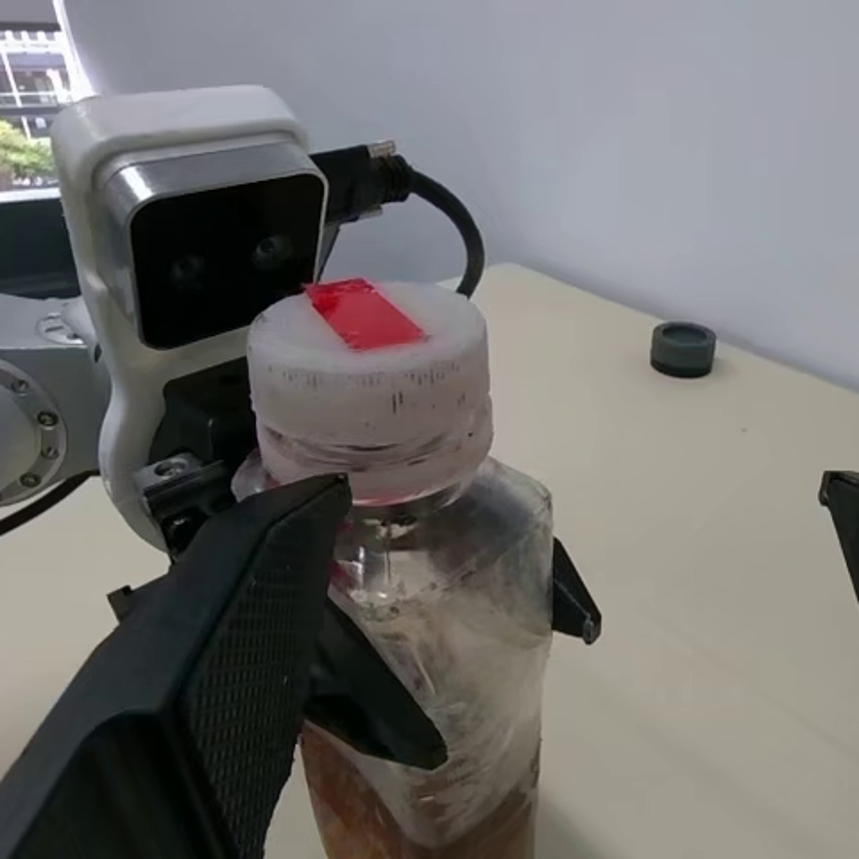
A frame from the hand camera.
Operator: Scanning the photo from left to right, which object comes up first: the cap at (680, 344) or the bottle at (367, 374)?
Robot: the bottle
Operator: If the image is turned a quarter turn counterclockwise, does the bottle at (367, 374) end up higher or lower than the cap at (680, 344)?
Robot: lower
